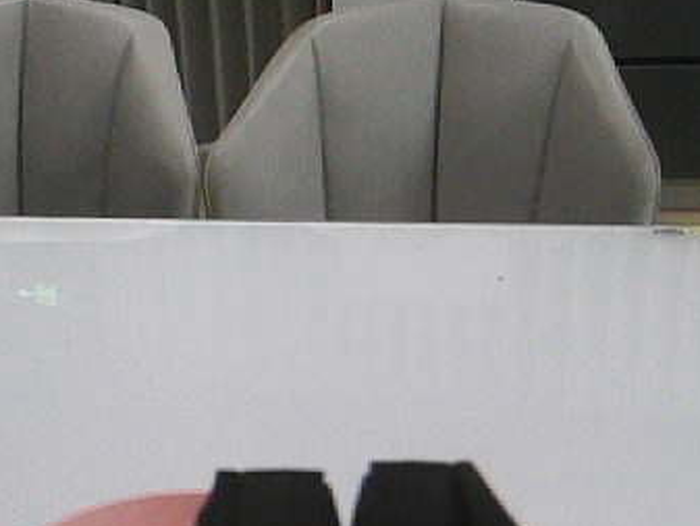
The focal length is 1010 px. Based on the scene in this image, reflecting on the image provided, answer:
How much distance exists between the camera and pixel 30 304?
2.379 ft

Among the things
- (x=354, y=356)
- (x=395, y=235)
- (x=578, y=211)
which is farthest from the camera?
(x=578, y=211)

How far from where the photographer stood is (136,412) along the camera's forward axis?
0.57 metres

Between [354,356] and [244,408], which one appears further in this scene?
[354,356]

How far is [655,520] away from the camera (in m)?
0.47

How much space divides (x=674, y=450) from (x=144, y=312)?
0.36 meters

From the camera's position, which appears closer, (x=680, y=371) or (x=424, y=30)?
(x=680, y=371)

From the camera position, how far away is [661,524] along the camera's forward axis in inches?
18.19

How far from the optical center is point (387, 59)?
44.69 inches

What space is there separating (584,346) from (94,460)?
0.31 m

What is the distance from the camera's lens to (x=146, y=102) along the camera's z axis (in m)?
1.11

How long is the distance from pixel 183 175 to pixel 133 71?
150mm

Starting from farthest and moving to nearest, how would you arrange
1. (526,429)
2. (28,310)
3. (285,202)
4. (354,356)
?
1. (285,202)
2. (28,310)
3. (354,356)
4. (526,429)

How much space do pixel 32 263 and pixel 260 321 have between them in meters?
0.23

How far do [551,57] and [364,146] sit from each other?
0.22 meters

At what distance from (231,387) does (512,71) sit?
622 mm

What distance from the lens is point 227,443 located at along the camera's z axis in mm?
536

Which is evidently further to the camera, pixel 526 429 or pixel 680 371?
pixel 680 371

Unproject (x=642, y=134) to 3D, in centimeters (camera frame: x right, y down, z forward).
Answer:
(28.7, -12.6, 100.6)

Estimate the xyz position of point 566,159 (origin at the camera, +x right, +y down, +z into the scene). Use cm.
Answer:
(22.2, -10.7, 105.2)

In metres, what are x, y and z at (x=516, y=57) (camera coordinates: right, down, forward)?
(0.178, -0.220, 1.095)

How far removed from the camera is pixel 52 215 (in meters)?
1.20

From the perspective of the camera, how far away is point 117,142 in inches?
44.72
